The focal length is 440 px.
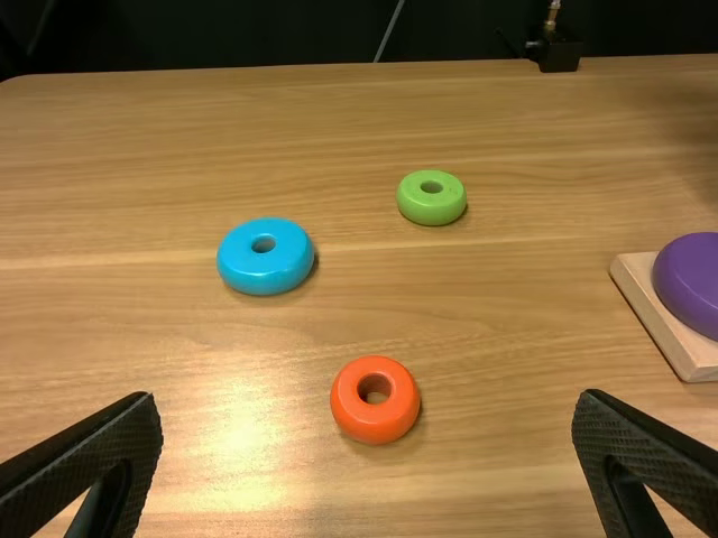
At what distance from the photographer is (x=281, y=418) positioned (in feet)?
0.723

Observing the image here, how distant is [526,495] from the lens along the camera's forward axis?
7.58 inches

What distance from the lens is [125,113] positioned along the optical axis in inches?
18.42

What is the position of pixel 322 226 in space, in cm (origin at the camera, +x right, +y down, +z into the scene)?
(-3.0, -3.0, 32.9)

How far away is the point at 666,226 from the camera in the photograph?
324mm

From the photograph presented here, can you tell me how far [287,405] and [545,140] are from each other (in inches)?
13.61

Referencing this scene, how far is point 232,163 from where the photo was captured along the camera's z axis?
394mm

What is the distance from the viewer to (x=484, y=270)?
294mm

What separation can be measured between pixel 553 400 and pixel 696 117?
0.400m

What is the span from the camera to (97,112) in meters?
0.471

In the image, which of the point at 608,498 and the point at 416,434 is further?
the point at 416,434

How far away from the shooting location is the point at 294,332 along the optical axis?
0.259 m

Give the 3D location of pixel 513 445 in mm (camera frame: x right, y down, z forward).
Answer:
(72, 86, 209)

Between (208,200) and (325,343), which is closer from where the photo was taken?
(325,343)

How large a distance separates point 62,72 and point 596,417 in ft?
2.475

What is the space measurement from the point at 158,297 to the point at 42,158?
0.241 meters

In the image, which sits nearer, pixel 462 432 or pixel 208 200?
pixel 462 432
